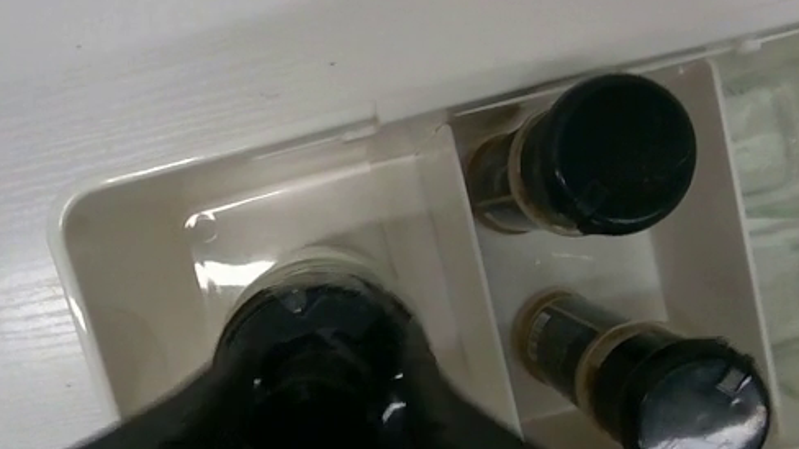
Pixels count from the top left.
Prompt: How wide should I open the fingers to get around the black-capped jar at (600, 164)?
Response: around 3.7 centimeters

